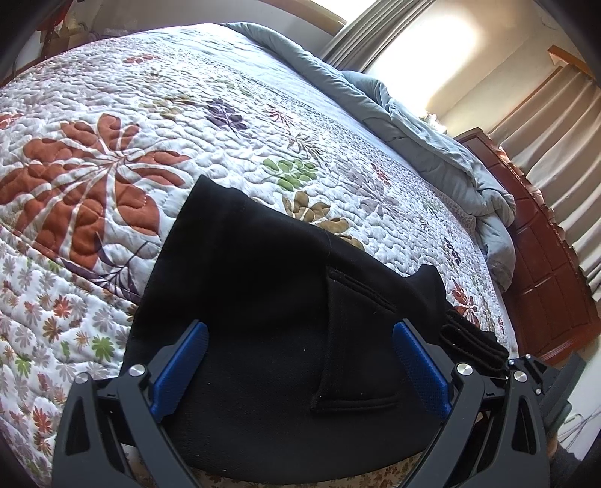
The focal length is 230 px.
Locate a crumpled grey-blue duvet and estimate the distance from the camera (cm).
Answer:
(431, 149), 77.8 cm

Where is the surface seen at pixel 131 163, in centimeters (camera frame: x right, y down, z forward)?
(-13.5, -7.4, 13.6)

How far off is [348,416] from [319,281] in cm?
9.1

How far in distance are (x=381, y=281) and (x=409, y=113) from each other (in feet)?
3.779

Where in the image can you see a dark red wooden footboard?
(555, 262)

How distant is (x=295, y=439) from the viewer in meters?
0.095

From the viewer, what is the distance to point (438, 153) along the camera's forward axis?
0.772m

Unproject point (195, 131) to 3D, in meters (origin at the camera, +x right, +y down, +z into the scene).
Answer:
(-0.112, -0.132, 0.201)

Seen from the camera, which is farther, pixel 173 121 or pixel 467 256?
pixel 467 256

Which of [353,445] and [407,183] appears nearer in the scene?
[353,445]

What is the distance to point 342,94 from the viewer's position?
813mm

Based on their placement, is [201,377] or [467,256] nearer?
[201,377]

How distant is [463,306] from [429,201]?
0.411 metres

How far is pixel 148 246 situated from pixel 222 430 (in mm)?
114

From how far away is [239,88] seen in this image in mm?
352

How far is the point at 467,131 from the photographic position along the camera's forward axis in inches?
52.83

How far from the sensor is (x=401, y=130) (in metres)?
0.807

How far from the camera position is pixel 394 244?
324 mm

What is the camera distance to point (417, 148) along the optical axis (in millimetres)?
805

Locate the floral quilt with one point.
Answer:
(112, 149)
